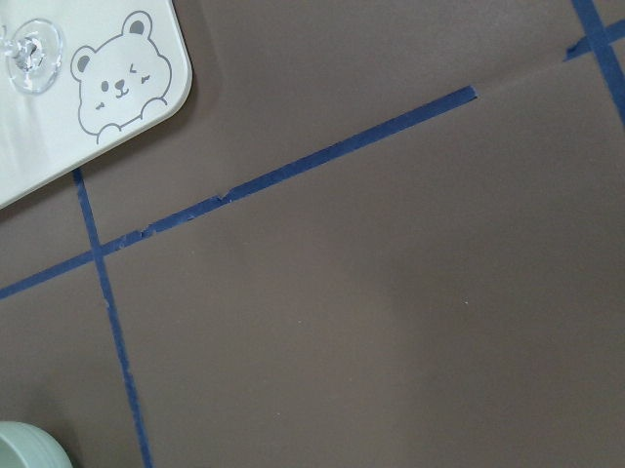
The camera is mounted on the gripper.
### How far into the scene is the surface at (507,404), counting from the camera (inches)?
approximately 10.8 inches

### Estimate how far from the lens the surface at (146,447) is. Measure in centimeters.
approximately 36.7 centimeters

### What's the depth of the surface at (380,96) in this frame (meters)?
approximately 0.305 meters

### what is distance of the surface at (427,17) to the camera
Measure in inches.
approximately 11.6 inches

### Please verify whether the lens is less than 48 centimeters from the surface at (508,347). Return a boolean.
true

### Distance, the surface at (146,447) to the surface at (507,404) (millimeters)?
approximately 279 millimeters

